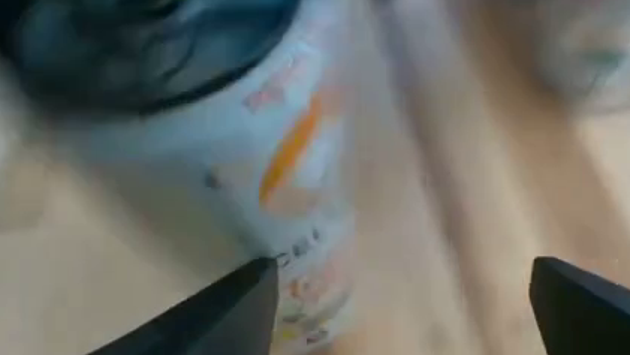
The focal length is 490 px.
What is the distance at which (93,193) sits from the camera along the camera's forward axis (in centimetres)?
25.3

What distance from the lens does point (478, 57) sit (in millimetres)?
275

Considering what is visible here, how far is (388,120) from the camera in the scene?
0.258m

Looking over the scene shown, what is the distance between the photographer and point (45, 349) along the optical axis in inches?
8.37

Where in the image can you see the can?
[222, 119]

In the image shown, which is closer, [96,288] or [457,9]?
[96,288]

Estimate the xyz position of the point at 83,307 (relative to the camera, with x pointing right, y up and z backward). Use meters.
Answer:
(-0.100, -0.057, -0.221)

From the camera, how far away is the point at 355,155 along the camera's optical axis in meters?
0.248

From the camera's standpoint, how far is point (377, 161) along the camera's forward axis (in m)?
0.245

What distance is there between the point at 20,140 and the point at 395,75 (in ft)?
0.676

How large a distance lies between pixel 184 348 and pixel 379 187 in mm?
178

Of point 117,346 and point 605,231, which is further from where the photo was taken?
point 605,231

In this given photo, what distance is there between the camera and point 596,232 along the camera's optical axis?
0.693ft

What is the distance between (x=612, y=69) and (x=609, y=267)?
0.324 ft

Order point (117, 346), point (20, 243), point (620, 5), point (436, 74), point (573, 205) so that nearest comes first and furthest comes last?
point (117, 346)
point (620, 5)
point (573, 205)
point (20, 243)
point (436, 74)

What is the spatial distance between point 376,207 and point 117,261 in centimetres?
12.2

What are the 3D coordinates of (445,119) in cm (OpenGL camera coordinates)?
(7.0, 3.1, -25.4)

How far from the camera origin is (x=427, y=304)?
0.204 m
